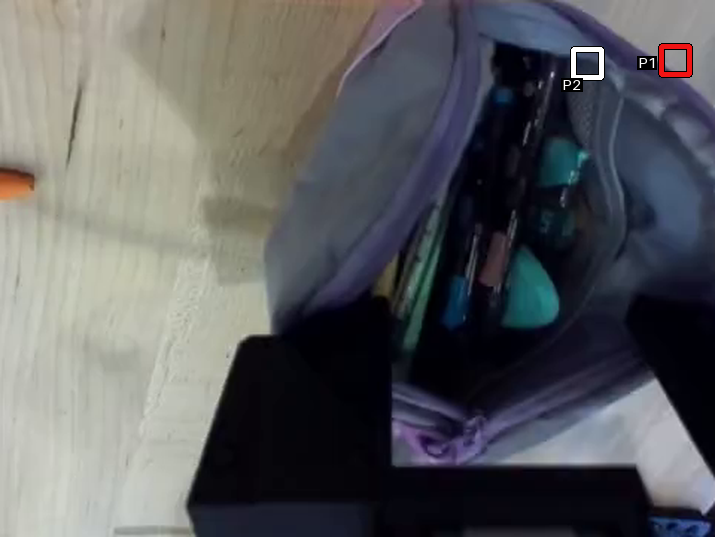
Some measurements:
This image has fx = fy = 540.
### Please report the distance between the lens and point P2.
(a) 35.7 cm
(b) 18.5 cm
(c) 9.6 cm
(b)

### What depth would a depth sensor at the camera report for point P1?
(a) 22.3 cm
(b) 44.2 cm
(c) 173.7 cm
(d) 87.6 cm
(a)

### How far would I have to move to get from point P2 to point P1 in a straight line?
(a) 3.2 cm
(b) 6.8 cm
(b)

